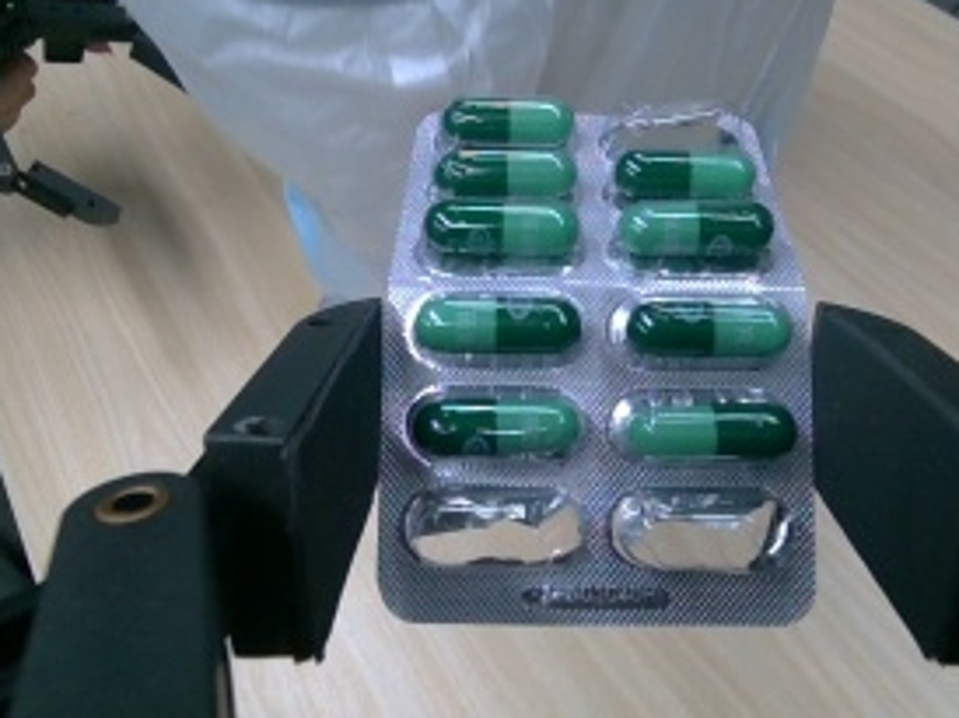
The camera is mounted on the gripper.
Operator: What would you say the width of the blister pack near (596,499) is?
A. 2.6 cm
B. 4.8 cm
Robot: B. 4.8 cm
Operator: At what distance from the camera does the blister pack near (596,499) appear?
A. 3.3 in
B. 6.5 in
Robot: A. 3.3 in
